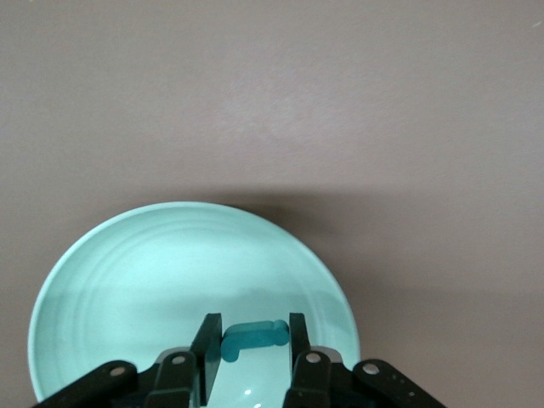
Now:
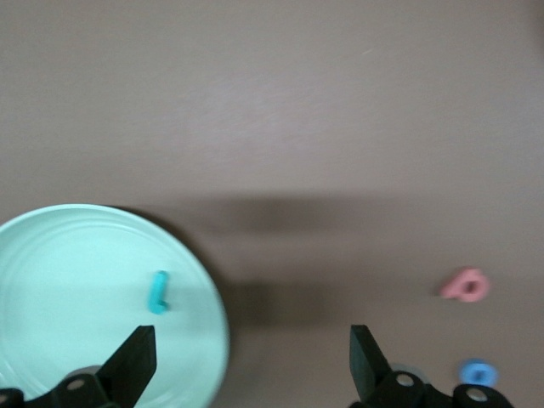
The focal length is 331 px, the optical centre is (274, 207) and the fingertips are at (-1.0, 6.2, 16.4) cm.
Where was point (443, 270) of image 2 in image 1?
out of view
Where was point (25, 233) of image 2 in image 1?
[118, 235]
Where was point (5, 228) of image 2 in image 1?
[101, 228]
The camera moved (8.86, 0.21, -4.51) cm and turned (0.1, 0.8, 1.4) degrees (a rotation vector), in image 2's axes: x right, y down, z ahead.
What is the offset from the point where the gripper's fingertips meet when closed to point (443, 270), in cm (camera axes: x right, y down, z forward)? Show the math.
In image 1: out of view, so can't triangulate
Depth ≈ 26.5 cm
Right of the camera ≈ 13.7 cm
Down from the camera ≈ 5.1 cm
Offset = (right, down, depth) − fingertips = (13.7, 5.1, 26.5) − (-1.0, 6.2, 16.4) = (14.7, -1.1, 10.1) cm
If I closed now, would that point be between the fingertips? no
